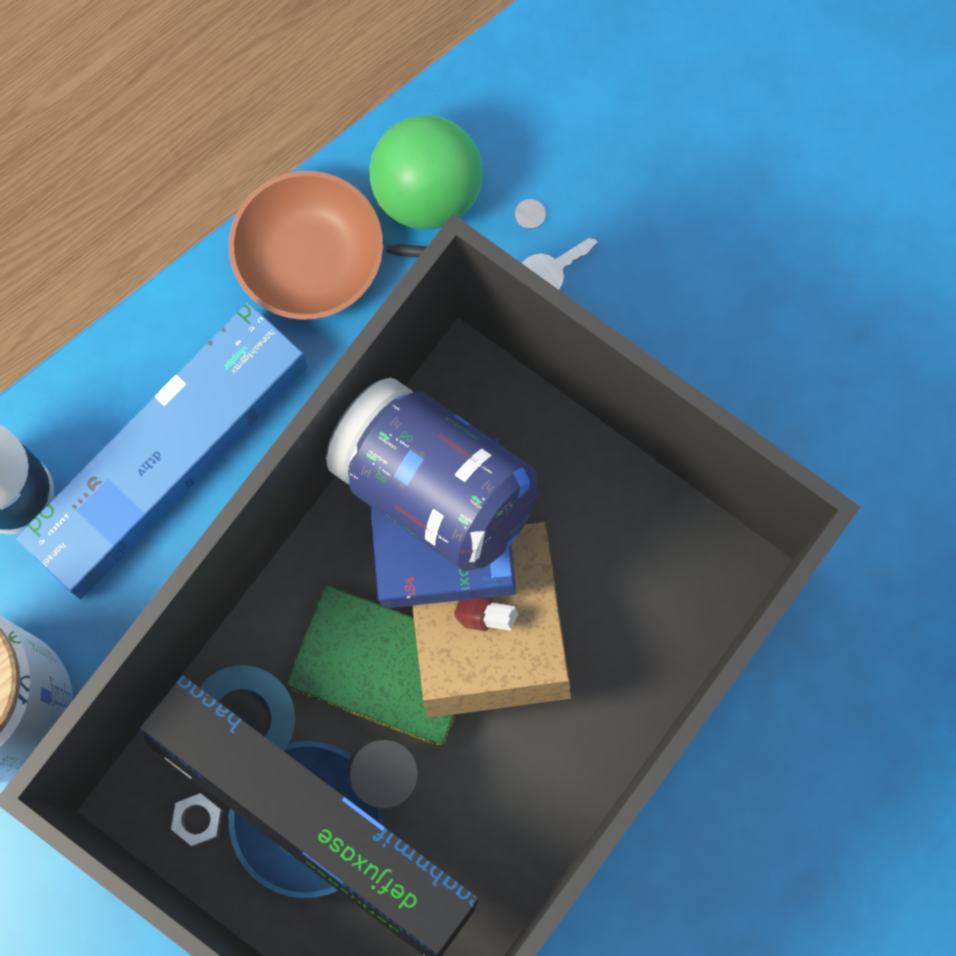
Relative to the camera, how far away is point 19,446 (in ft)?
3.98

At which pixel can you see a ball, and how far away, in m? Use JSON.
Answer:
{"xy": [425, 171], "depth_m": 1.270}

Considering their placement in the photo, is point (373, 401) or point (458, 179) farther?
point (458, 179)

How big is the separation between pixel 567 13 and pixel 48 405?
395 mm

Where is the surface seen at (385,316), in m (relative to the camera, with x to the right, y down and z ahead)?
(-0.048, -0.083, 1.146)

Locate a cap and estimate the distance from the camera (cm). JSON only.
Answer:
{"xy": [381, 773], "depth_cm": 120.9}

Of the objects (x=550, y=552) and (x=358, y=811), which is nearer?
(x=358, y=811)

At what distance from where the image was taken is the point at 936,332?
1.32 metres

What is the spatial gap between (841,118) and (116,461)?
48.3 centimetres

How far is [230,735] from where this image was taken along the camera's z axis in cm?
115.7

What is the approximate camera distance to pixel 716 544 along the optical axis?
1.29 m

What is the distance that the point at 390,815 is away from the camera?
1263 millimetres

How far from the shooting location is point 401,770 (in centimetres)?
121.1

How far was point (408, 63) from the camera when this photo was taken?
6.823ft

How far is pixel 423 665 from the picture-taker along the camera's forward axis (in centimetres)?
122.2

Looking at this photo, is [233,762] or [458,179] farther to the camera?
[458,179]

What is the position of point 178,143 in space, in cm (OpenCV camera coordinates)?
(-28.0, -31.2, 206.5)

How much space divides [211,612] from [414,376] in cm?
19.1

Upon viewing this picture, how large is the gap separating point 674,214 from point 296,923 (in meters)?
0.47
